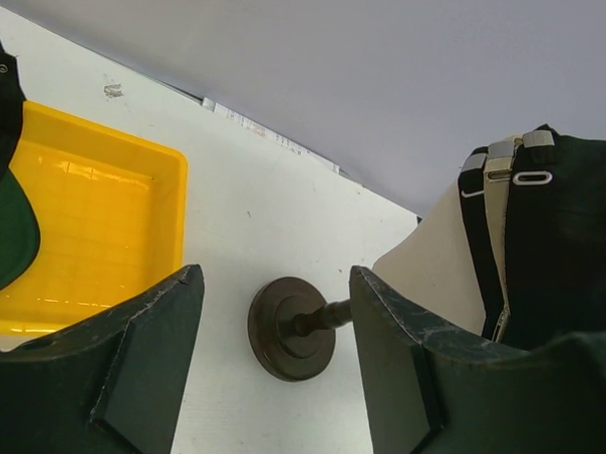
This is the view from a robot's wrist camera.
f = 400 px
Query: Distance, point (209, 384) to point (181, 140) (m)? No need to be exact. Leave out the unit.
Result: 0.36
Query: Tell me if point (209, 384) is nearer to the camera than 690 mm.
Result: Yes
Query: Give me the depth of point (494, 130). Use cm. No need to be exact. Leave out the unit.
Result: 76
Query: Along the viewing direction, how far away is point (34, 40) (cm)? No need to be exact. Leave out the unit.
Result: 51
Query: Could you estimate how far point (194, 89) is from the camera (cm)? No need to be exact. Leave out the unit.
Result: 66
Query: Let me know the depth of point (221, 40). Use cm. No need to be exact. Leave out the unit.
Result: 58
